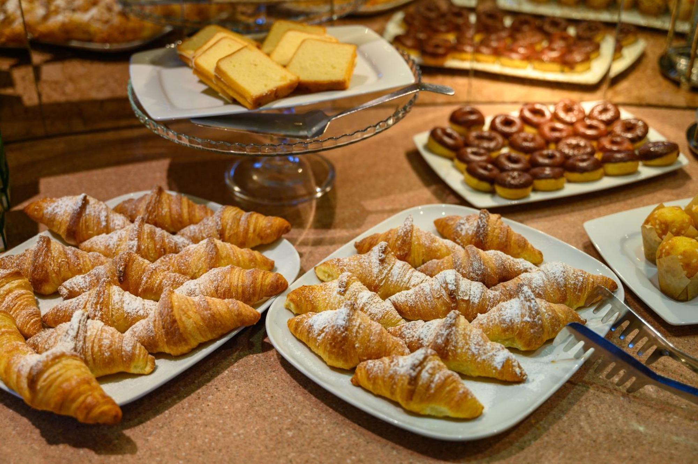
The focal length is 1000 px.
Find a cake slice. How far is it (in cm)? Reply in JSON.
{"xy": [252, 77], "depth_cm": 109.7}
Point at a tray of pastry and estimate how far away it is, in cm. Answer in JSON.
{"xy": [439, 321], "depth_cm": 92.8}
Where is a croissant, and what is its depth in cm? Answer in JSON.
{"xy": [190, 322], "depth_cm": 92.9}
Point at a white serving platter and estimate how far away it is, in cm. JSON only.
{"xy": [487, 391], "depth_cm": 90.5}
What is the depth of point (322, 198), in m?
1.23
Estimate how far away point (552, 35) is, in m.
1.43
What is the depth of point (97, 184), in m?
1.25
